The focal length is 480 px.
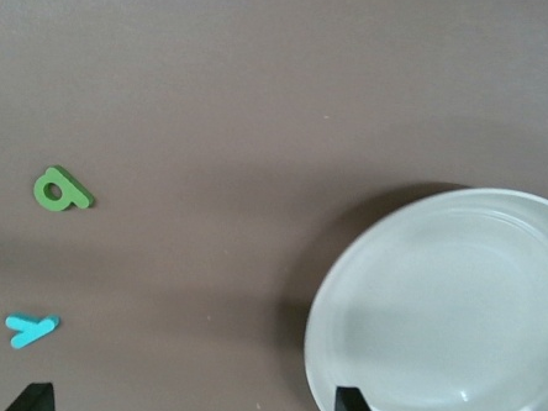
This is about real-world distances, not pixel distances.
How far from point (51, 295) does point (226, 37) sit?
20.0cm

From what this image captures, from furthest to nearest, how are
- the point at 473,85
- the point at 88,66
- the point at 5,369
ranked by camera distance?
the point at 5,369 > the point at 473,85 > the point at 88,66

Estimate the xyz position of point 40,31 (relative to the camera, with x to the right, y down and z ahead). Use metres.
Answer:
(-0.135, -0.101, 0.267)

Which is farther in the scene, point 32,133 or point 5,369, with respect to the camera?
point 5,369

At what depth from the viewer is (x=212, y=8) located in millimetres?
273

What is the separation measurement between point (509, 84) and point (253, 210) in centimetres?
16.8

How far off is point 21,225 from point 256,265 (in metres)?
0.153

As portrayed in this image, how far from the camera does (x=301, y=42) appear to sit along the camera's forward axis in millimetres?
281

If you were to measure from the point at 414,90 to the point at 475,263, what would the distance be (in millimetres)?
117

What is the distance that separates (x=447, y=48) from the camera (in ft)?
0.945

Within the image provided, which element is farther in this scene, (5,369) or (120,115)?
(5,369)

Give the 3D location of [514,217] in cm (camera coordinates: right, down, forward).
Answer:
(14.5, 0.8, 30.2)

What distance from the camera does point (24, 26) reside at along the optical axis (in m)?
0.266

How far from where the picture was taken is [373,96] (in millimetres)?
291

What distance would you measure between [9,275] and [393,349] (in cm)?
26.1

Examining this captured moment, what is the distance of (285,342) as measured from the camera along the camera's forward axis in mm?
325

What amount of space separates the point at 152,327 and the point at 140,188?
0.097 m

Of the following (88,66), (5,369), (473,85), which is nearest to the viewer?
(88,66)

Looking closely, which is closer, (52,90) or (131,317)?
(52,90)

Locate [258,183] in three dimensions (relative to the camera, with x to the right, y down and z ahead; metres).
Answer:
(-0.010, -0.014, 0.298)

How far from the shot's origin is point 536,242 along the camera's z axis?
0.309 metres

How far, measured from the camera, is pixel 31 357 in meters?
0.315

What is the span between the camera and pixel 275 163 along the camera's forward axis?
0.296 metres
